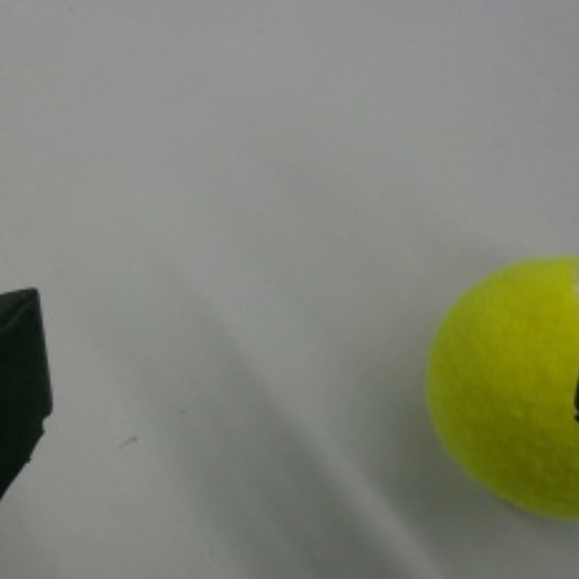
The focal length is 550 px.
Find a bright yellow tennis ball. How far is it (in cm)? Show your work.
Pixel: (509, 346)
Edge pixels: (533, 509), (556, 261)
Size in pixels = √((556 − 533)² + (509 − 261)²) = 249 px
Physical size ≈ 5.9 cm
Distance = focal length × physical size ÷ size in pixels = 550 × 5.9 ÷ 249 = 13.0 cm
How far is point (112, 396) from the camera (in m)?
0.180
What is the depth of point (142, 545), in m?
0.161
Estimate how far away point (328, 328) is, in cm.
18.7
